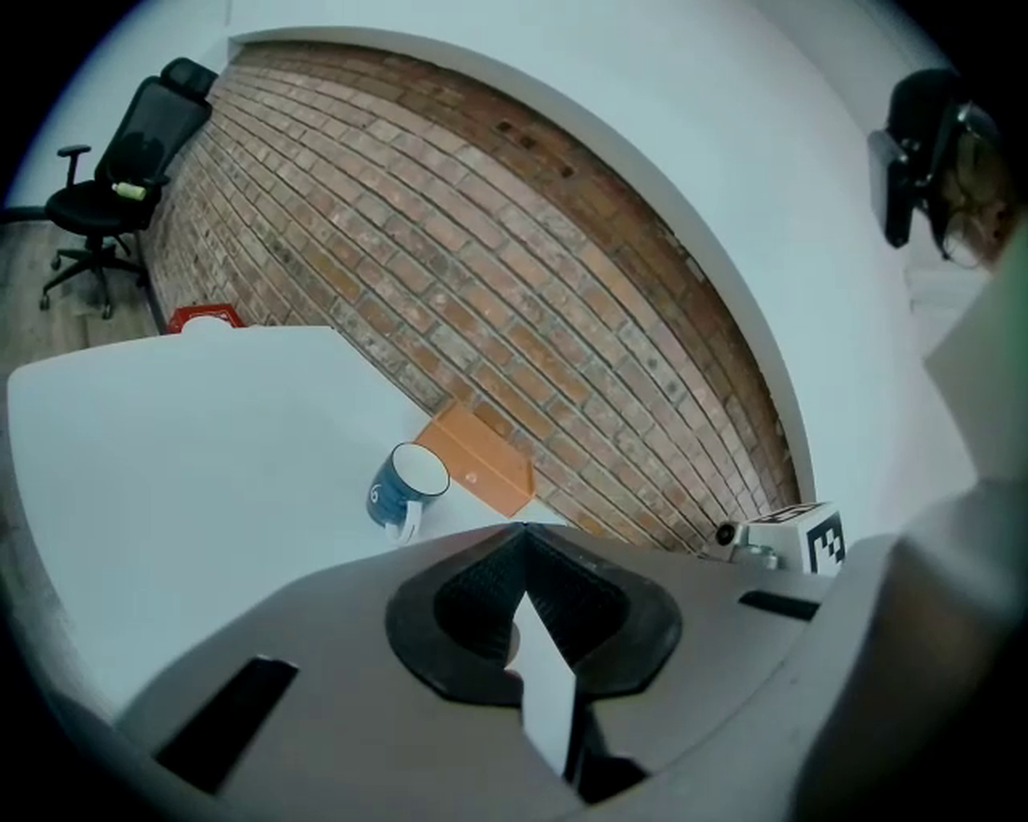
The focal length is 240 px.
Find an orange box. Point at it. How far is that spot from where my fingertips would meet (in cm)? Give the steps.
Where the fingertips would meet: at (533, 519), depth ≈ 11.0 cm
Orange box: at (473, 451), depth ≈ 42.0 cm
Ahead = object depth - fingertip depth = 42.0 - 11.0 = 31.0 cm
Right of the fingertips ≈ -8.5 cm
Down from the fingertips ≈ 2.4 cm
Distance = sqrt(ahead^2 + right^2 + down^2) = sqrt(31.0^2 + (-8.5)^2 + 2.4^2) = 32.2 cm
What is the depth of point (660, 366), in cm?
51.5
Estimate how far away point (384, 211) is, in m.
0.41
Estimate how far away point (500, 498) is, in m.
0.44
